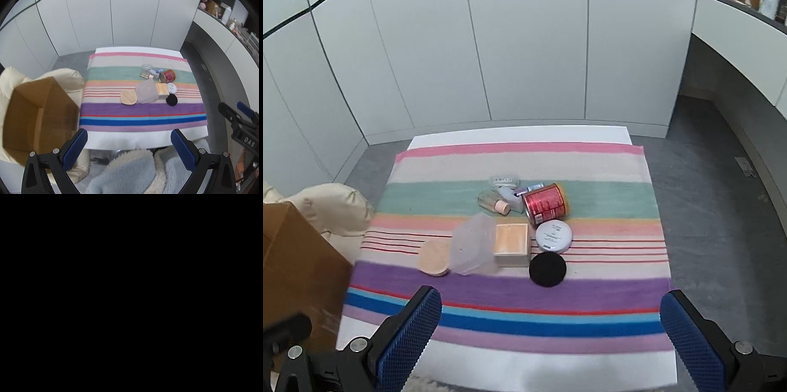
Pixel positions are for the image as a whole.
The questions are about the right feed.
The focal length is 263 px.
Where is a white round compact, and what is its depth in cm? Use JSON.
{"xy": [553, 235], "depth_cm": 40.4}
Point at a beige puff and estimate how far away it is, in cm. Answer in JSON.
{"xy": [434, 262], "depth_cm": 39.4}
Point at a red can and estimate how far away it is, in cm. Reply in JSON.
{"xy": [545, 203], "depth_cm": 40.1}
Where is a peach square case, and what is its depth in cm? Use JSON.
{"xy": [511, 241], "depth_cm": 36.9}
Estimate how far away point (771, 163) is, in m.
0.990
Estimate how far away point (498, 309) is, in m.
0.354
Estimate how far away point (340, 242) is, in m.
0.477
